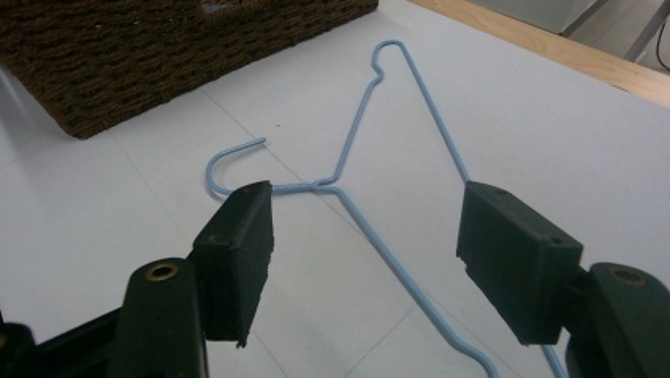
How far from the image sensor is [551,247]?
7.0 centimetres

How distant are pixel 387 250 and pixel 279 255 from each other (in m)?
0.07

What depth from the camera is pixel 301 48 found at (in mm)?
385

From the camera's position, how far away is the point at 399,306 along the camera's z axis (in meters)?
0.21

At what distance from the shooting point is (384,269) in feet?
0.73

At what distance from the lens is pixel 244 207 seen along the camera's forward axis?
8.7 cm

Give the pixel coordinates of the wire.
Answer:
(368, 228)

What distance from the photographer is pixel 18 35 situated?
233mm

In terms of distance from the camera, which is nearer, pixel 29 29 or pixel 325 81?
pixel 29 29

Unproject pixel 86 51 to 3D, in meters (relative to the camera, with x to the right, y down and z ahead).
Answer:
(-0.192, -0.106, 0.263)

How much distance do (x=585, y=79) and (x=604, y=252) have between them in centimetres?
20.4

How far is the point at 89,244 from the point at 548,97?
40.4 cm

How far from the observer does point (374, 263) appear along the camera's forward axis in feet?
0.74

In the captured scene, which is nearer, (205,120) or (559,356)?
(559,356)

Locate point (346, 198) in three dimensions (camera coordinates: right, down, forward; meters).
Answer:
(0.008, 0.007, 0.256)

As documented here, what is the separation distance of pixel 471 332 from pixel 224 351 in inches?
5.54

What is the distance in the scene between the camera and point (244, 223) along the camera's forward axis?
0.261ft

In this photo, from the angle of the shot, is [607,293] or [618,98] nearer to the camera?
[607,293]
